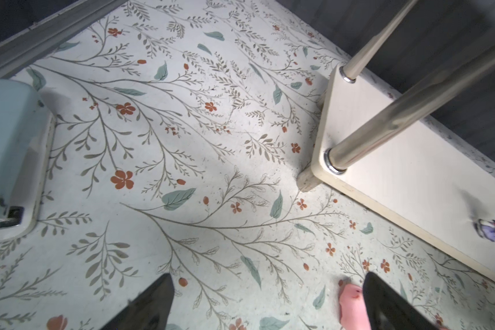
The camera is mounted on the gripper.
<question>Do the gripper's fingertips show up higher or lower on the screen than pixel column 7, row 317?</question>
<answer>higher</answer>
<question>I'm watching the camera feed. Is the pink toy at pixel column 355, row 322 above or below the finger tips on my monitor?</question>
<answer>below</answer>
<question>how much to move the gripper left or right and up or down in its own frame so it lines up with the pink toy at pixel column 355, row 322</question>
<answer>right 9.0 cm; down 12.7 cm</answer>
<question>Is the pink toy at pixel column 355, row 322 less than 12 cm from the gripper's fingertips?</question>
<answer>no</answer>
